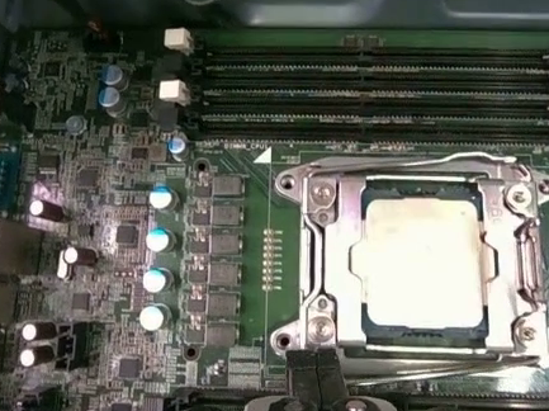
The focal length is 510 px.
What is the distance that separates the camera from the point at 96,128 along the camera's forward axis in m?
0.192

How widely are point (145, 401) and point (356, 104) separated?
12.8 cm

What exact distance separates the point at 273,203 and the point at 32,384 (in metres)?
0.104

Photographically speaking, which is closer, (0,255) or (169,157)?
(0,255)

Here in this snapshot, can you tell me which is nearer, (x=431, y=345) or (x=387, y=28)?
(x=431, y=345)

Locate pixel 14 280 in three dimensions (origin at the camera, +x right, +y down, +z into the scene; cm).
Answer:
(-9.2, 2.7, 18.0)

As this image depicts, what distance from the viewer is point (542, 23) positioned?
7.34 inches

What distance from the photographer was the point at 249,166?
187 mm

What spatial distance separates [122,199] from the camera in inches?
7.36

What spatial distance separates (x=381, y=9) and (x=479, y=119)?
0.182 feet

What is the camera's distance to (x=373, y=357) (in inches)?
6.81

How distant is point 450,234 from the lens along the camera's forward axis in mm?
172

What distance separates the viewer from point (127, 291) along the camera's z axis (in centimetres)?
18.2

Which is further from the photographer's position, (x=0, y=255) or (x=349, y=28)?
(x=349, y=28)

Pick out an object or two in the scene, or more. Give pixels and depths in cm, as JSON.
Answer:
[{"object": "motherboard", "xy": [236, 249], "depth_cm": 17.7}]

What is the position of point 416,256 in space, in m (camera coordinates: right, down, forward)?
(0.048, 0.017, 0.171)

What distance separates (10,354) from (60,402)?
24mm

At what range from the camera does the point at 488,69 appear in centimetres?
18.7
